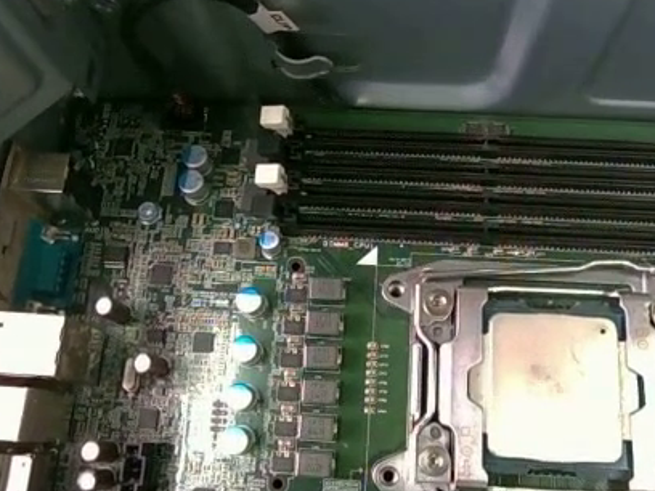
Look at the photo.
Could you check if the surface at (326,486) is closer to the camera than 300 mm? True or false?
true

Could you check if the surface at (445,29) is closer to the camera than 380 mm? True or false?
true

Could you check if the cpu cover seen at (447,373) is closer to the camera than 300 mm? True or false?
true

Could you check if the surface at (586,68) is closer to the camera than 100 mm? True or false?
false

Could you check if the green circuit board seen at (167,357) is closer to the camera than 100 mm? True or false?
false

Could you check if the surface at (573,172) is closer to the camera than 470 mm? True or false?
true

